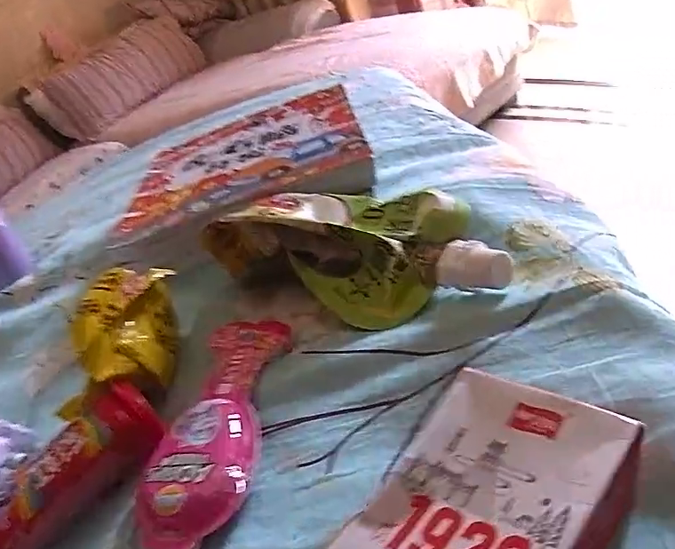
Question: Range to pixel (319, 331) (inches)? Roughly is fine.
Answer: Estimated at 9 in.

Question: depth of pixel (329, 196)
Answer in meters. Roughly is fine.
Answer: Maybe 0.26 m.

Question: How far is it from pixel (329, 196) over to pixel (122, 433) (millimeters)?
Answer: They're about 144 mm apart.

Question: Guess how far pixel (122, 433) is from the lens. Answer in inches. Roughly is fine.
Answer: Depth: 7 in.

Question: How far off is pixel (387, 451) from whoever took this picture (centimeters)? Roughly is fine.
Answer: Roughly 16 cm from the viewpoint.

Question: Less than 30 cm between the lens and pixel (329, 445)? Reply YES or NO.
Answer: YES.

